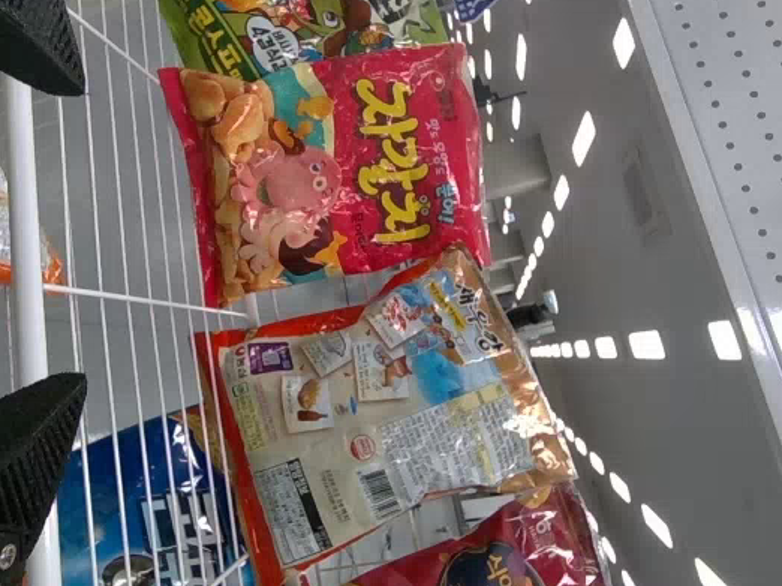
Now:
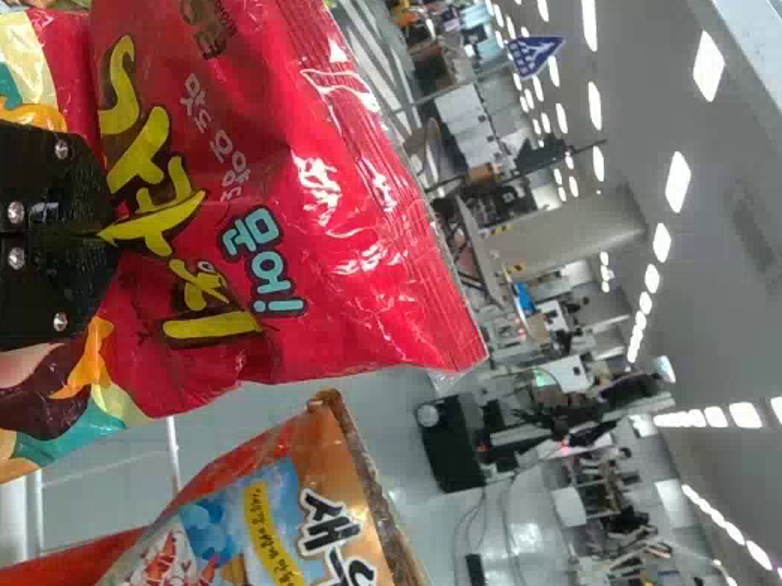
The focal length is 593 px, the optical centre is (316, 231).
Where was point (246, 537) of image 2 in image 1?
[432, 298]
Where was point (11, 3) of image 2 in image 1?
[275, 25]
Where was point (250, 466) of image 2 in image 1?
[426, 271]
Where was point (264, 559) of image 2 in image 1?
[442, 307]
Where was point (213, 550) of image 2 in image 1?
[417, 303]
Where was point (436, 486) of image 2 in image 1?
hidden
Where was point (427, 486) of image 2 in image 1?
hidden
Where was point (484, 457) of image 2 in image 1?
hidden
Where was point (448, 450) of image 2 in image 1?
hidden
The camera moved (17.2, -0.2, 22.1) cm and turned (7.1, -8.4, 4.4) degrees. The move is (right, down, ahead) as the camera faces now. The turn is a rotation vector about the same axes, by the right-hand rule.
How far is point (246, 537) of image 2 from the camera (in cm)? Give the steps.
Match in image 1: (432, 298)
Lens distortion: small
Corrected for the turn = (432, 298) rotated by (-7.1, 8.4, -4.4) degrees = (537, 365)
Shift in x = 537 - 246 = 291 px
Pixels from centre = 537 - 316 = 221 px
Depth = (focal length × move right - pixels from centre × move ahead) / shift = (593 × 17.2 - 221 × 22.1) / 291 = (10199.6 - 4884.1) / 291 = 5315.5 / 291 = 18.3 cm
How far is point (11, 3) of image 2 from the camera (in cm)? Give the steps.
Match in image 1: (275, 25)
Lens distortion: small
Corrected for the turn = (275, 25) rotated by (-7.1, 8.4, -4.4) degrees = (350, 105)
Shift in x = 350 - 11 = 339 px
Pixels from centre = 350 - 316 = 34 px
Depth = (focal length × move right - pixels from centre × move ahead) / shift = (593 × 17.2 - 34 × 22.1) / 339 = (10199.6 - 751.4) / 339 = 9448.2 / 339 = 27.9 cm
